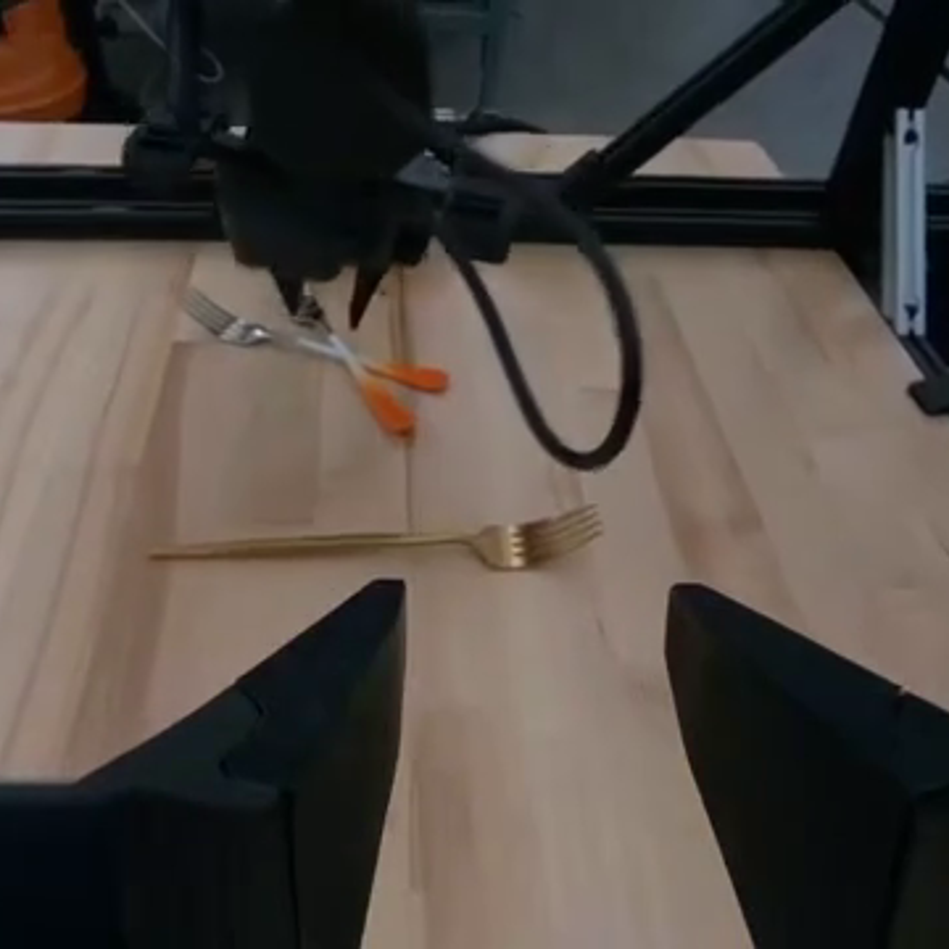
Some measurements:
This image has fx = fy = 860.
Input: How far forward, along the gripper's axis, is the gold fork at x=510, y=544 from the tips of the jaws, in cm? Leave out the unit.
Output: 28.9
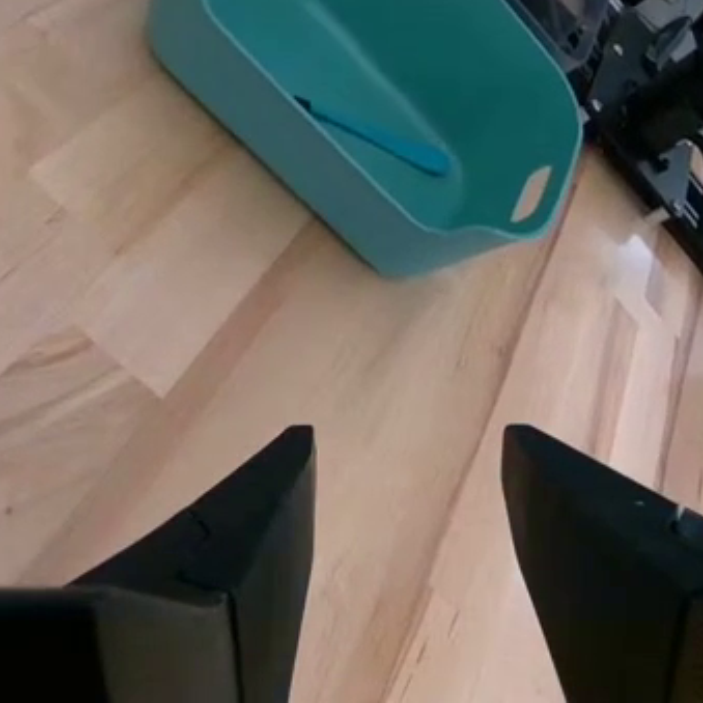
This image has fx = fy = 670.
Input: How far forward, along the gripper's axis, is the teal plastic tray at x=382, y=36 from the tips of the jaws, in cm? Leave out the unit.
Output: 31.5
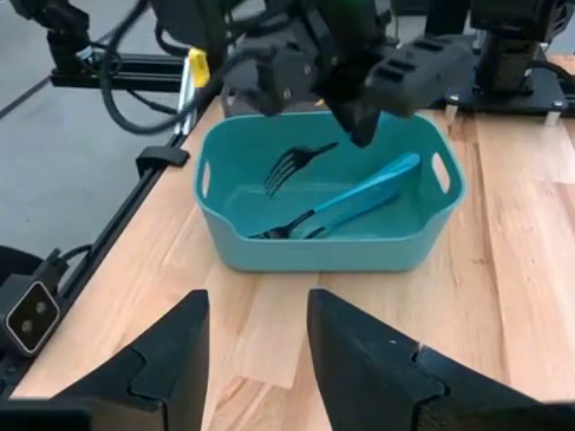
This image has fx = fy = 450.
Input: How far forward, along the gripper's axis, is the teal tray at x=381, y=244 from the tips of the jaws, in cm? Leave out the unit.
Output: 21.9
